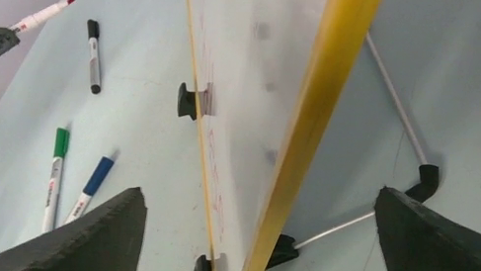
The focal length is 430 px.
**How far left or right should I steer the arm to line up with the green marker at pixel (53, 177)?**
Around 234 mm to the left.

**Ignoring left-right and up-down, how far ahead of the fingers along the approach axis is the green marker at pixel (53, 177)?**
Close to 192 mm.

